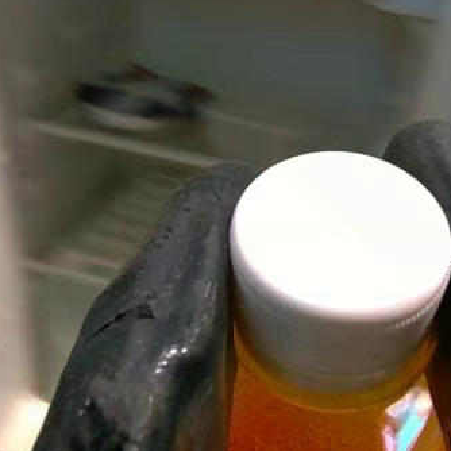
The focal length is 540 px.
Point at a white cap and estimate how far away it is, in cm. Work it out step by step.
Pixel: (343, 243)
Endpoints: (341, 151), (341, 389)
Size in pixels = 389 - 151 = 238 px
True size: about 3.1 cm
Depth = focal length * true size / size in pixels = 540 * 3.1 / 238 = 7.0 cm
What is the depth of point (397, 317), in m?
0.062
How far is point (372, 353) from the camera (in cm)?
6.5
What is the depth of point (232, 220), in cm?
7.1
